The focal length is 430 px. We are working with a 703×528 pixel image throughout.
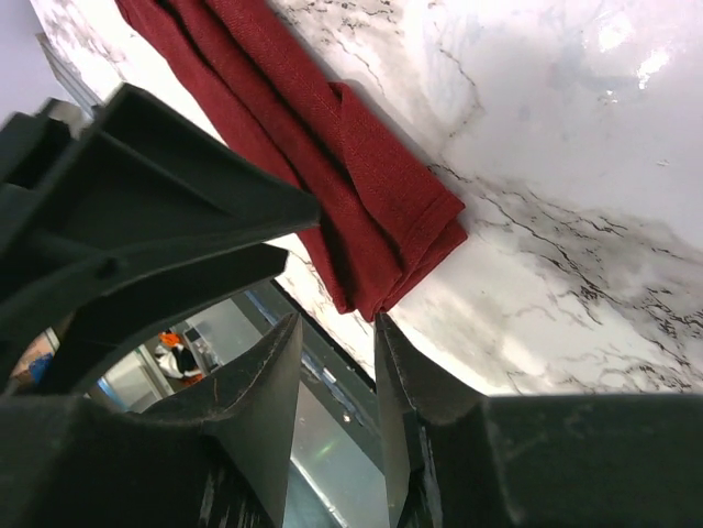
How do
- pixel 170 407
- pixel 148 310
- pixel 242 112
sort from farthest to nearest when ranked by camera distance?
1. pixel 242 112
2. pixel 148 310
3. pixel 170 407

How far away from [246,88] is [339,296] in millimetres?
112

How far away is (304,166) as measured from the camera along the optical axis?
19.8 cm

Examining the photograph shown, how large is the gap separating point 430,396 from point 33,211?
0.365 ft

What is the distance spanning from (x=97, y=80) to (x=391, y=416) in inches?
22.96

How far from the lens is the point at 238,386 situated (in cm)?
8.5

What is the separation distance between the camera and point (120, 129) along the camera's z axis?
143mm

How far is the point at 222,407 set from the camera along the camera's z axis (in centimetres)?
7.3

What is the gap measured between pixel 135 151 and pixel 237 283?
0.244 ft

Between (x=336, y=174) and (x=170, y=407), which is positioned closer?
(x=170, y=407)

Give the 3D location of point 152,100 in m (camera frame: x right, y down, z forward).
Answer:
(-0.068, -0.056, 0.144)

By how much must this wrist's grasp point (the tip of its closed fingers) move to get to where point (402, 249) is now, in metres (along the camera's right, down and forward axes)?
(0.025, -0.027, 0.026)

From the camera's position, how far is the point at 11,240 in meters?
0.11

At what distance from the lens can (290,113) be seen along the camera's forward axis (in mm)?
195

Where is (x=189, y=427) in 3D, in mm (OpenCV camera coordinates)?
(-19, 19, 50)

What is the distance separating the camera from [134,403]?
2.16m

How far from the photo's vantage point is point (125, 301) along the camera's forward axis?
17.9 cm

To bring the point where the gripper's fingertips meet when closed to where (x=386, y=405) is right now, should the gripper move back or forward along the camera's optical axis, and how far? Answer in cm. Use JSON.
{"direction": "back", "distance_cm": 4.9}

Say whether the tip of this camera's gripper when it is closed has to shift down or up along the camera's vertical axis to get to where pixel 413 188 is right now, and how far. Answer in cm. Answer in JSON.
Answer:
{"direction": "up", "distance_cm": 4.8}

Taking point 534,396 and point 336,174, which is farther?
point 336,174

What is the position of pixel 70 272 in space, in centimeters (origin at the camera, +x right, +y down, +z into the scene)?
(-7.4, 0.2, 11.2)

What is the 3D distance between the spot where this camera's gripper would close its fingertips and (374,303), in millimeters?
64

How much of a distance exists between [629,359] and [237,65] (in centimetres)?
20.0

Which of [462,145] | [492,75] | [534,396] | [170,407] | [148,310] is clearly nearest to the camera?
[534,396]

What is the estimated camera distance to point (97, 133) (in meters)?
0.13

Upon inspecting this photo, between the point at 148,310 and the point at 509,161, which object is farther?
the point at 148,310

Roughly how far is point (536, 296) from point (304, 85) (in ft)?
0.41
